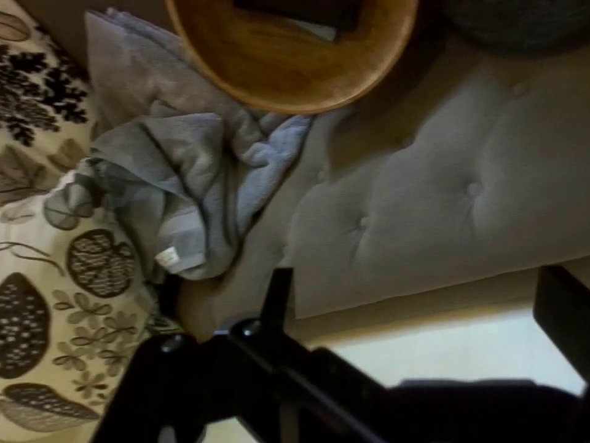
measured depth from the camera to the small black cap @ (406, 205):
can't see any small black cap
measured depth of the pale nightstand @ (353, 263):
not in frame
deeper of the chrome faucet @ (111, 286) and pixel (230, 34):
not visible
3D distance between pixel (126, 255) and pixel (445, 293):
51.4 cm
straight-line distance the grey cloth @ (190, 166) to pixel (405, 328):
43.3 cm
